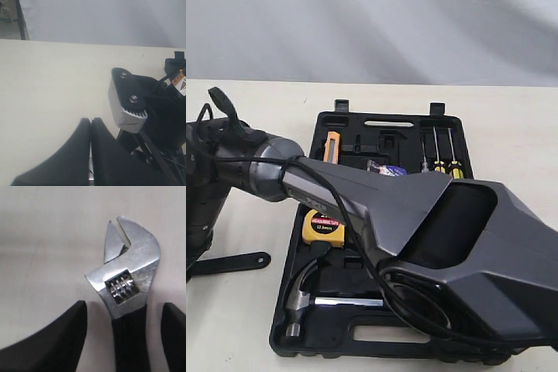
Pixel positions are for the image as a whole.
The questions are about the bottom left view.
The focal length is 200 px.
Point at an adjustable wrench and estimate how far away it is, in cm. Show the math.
Location: (128, 283)
Opposite edges: (115, 354), (127, 219)
Size in the image = √((127 - 115)² + (354 - 219)²) = 136 px
Actual size ≈ 8.5 cm
Depth = focal length × actual size / size in the image = 200 × 8.5 / 136 = 12.5 cm
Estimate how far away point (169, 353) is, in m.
0.10
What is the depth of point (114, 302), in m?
0.12
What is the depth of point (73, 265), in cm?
13.1
